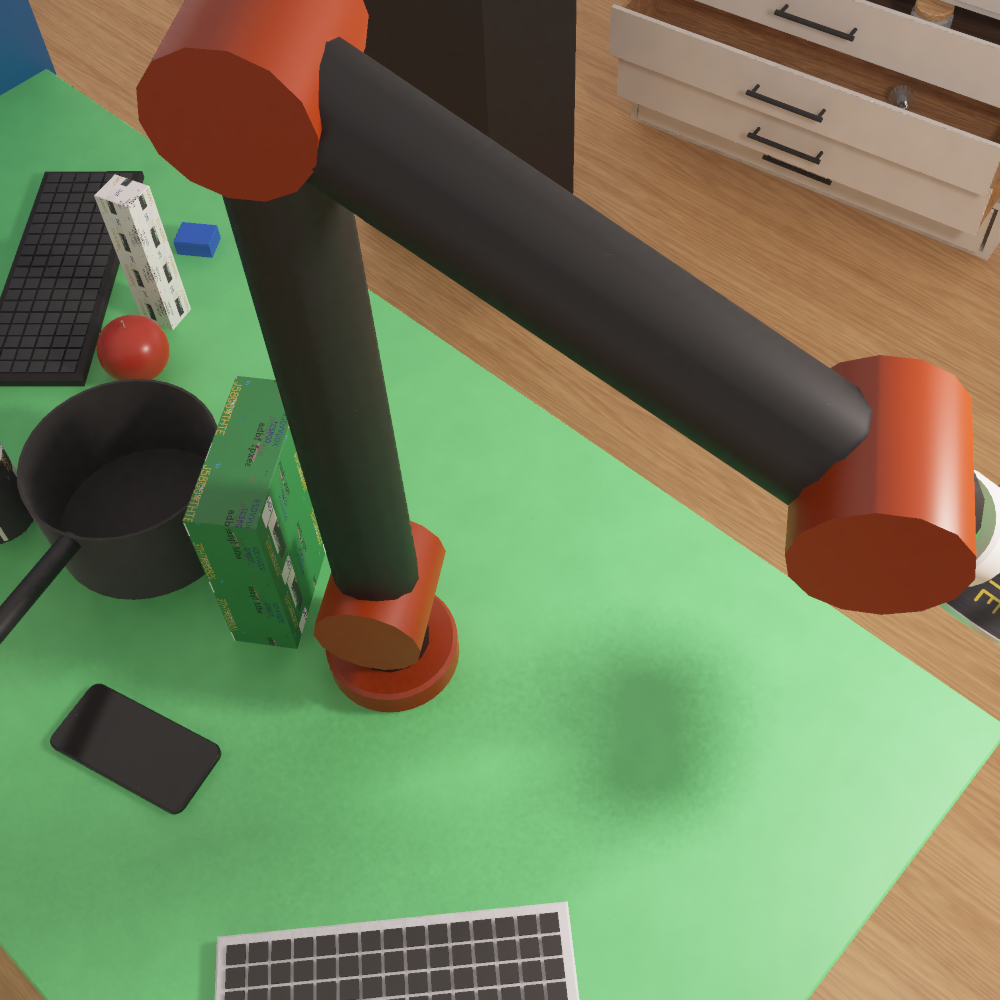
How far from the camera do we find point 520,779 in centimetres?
115.4

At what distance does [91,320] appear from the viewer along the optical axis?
1.486 metres

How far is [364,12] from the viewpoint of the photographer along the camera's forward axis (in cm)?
69.6

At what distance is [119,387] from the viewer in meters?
1.301

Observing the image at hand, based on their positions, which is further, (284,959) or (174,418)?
(174,418)

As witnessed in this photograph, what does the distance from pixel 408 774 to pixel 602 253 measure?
0.653m

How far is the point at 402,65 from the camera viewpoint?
2378 millimetres

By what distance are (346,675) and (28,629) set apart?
34.2cm

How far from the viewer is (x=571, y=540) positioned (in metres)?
1.302

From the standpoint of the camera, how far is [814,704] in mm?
1187

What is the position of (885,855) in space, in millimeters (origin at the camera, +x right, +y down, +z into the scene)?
(339, 313, 1102)

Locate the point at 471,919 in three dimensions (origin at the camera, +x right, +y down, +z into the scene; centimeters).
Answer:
(-2.4, 35.8, 106.9)

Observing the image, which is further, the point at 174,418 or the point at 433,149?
the point at 174,418

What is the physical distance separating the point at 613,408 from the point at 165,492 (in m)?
1.341

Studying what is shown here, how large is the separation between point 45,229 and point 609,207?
1578 mm

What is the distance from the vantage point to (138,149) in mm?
1682

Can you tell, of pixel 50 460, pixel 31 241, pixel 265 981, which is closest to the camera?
pixel 265 981
